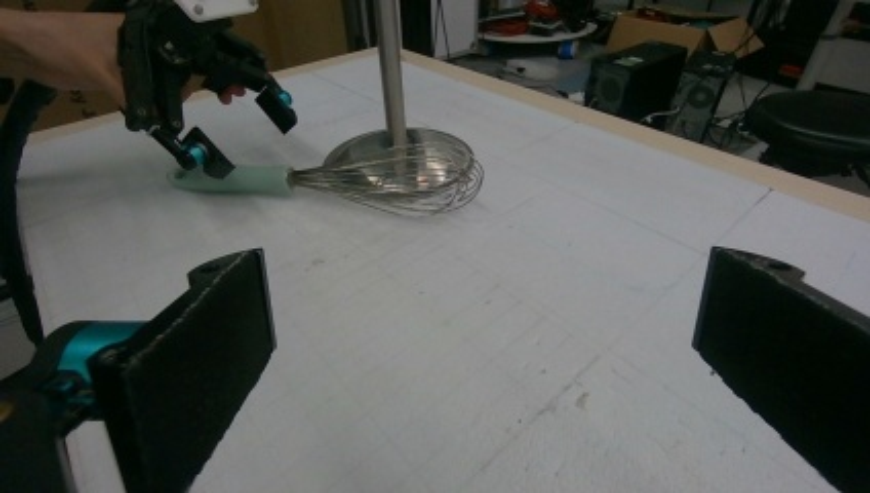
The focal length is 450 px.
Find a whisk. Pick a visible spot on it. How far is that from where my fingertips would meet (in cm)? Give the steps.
Where the fingertips would meet: pixel (470, 272), depth ≈ 11.2 cm
Whisk: pixel (415, 179), depth ≈ 40.2 cm
Ahead = object depth − fingertip depth = 40.2 − 11.2 = 29.0 cm
Right of the fingertips ≈ -2.6 cm
Down from the fingertips ≈ -6.6 cm
Distance = √(ahead² + right² + down²) = √(29.0² + (-2.6)² + (-6.6)²) = 29.9 cm
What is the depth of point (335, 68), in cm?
68.1
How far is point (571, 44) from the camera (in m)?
2.740
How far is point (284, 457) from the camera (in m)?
0.212
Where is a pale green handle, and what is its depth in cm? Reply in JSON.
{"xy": [251, 179], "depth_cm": 39.0}
